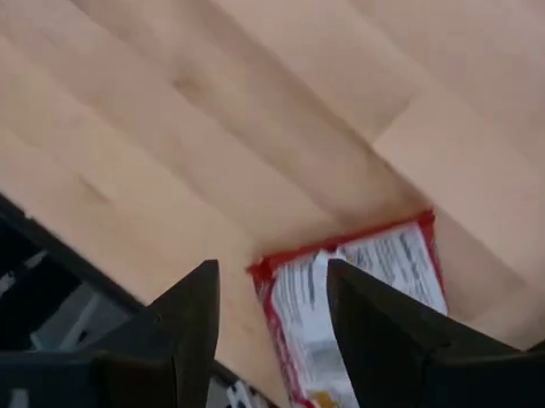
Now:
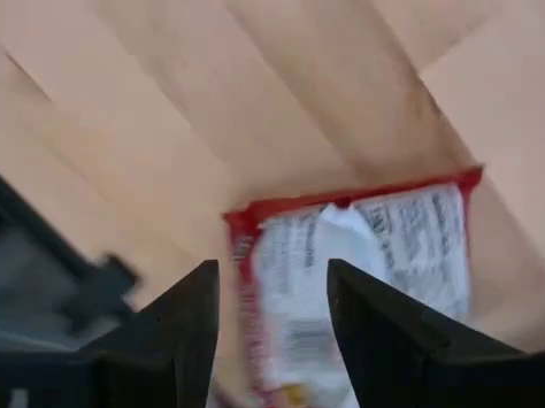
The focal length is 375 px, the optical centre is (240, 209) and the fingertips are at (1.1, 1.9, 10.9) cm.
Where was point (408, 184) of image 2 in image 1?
[378, 227]
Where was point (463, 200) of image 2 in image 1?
[424, 234]
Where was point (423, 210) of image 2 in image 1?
[393, 246]
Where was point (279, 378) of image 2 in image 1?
[308, 389]
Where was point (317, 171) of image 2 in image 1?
[311, 225]
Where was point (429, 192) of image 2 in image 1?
[396, 231]
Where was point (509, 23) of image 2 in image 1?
[431, 101]
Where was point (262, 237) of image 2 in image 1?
[276, 282]
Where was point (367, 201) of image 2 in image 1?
[349, 244]
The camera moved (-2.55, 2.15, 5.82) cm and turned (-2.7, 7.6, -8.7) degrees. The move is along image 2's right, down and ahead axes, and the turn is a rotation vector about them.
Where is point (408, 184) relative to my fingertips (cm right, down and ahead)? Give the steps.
In image 1: (378, 227)
Lens distortion: small
Corrected for the turn = (378, 227) rotated by (2.7, -7.6, 8.7) degrees = (321, 225)
Parallax in x = 321 − 408 = -87 px
Pixels from centre = 321 − 240 = 81 px
Depth = (focal length × move right − pixels from centre × move ahead) / parallax = (375 × (-2.55) − 81 × 5.82) / (-87) = (-956.25 − 471.42) / (-87) = -1427.67 / (-87) = 16.4 cm
Right of the camera = (x − centre x) × depth / focal length = (408 − 240) × 16.4 / 375 = 7.3 cm
Down from the camera = (y − centre y) × depth / focal length = (184 − 209) × 16.4 / 375 = -1.1 cm
Offset = (right, down, depth) − fingertips = (7.3, -1.1, 16.4) − (1.1, 1.9, 10.9) = (6.2, -3.0, 5.5) cm
Between the fingers? no
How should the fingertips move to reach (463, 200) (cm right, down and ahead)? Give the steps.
In image 1: (424, 234)
Lens distortion: small
Corrected for the turn = (424, 234) rotated by (2.7, -7.6, 8.7) degrees = (361, 238)
Parallax in x = 361 − 463 = -102 px
Pixels from centre = 361 − 240 = 121 px
Depth = (focal length × move right − pixels from centre × move ahead) / parallax = (375 × (-2.55) − 121 × 5.82) / (-102) = (-956.25 − 704.22) / (-102) = -1660.47 / (-102) = 16.3 cm
Right of the camera = (x − centre x) × depth / focal length = (463 − 240) × 16.3 / 375 = 9.7 cm
Down from the camera = (y − centre y) × depth / focal length = (200 − 209) × 16.3 / 375 = -0.4 cm
Offset = (right, down, depth) − fingertips = (9.7, -0.4, 16.3) − (1.1, 1.9, 10.9) = (8.6, -2.3, 5.4) cm
Between the fingers? no
